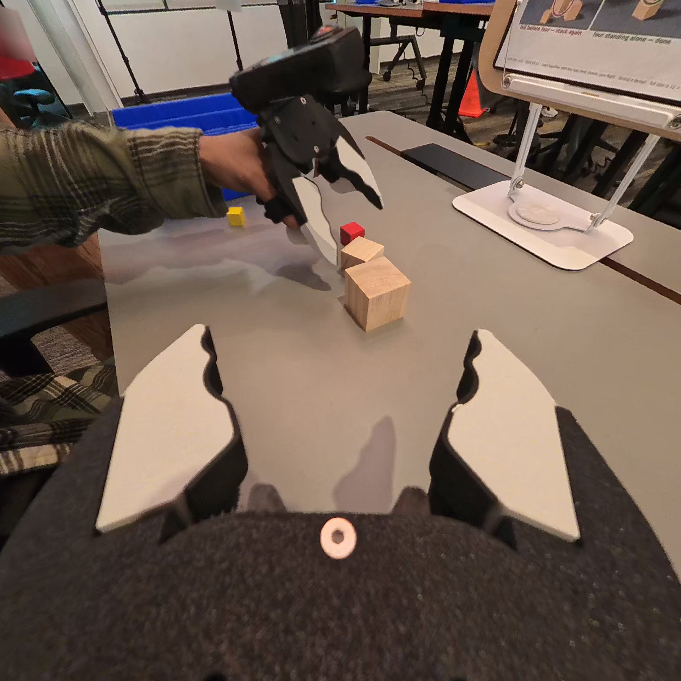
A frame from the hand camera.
From the lens, point (530, 381) is about 9 cm away.
The offset in depth of point (92, 13) relative to point (194, 475) is 294 cm.
The distance between the lens and point (283, 172) is 27 cm.
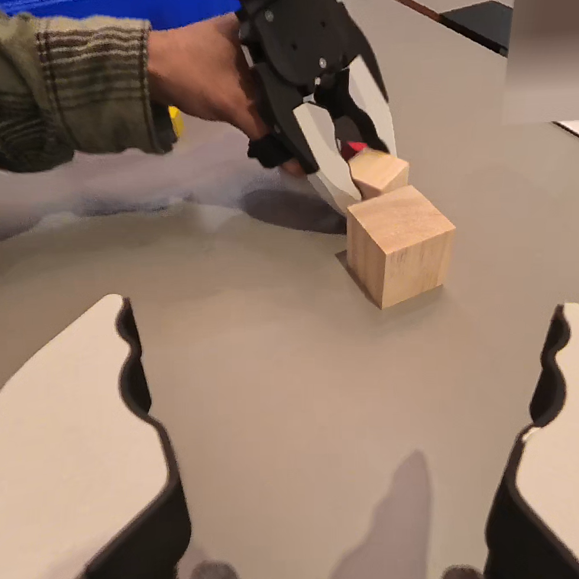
From the lens, point (562, 249) is about 33 cm away.
The distance between the lens and point (89, 3) is 46 cm.
